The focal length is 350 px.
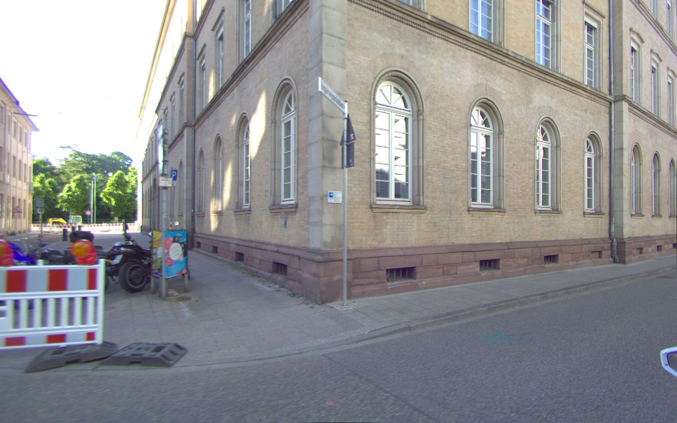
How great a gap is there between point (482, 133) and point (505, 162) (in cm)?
102

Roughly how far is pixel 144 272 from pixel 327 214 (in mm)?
4313

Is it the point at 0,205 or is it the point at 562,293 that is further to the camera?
the point at 0,205

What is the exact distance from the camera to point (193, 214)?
16.4m

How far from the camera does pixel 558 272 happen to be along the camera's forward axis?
9.84 metres

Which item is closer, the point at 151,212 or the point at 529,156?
the point at 529,156

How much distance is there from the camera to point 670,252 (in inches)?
619

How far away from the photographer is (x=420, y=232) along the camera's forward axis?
7.85 meters

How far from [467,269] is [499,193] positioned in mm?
2404

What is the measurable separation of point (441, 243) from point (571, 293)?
120 inches

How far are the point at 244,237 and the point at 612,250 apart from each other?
43.4 feet

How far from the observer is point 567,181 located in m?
11.5

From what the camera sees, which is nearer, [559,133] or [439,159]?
[439,159]

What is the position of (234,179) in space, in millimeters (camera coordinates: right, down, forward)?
(-3397, -1050, 11090)

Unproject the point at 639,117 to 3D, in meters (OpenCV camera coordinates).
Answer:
(12.67, -3.91, 14.72)

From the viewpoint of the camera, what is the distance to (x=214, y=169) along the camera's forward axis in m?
13.6

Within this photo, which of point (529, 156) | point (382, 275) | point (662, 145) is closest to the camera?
point (382, 275)

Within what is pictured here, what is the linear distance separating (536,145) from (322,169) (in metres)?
8.01

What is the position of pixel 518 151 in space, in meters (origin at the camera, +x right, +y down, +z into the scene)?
(5.14, -1.73, 10.03)

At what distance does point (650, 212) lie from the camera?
50.7ft

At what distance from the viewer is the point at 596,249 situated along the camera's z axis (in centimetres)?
1261

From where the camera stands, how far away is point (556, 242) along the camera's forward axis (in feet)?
35.8

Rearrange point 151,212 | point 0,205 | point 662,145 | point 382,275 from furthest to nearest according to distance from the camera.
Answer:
point 0,205 > point 151,212 > point 662,145 > point 382,275
